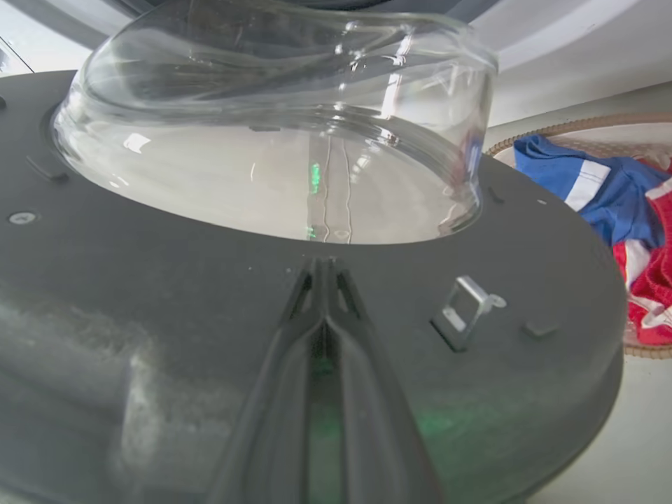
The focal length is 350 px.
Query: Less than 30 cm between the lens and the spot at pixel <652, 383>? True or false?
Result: false
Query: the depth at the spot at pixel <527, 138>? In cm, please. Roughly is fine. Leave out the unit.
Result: 46
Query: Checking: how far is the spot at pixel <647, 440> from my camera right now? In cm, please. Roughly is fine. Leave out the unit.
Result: 47
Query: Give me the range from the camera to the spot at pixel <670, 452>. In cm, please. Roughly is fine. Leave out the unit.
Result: 44
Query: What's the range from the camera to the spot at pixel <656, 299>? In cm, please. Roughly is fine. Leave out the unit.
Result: 35
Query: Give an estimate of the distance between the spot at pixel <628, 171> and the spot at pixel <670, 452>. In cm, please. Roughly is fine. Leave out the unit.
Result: 37
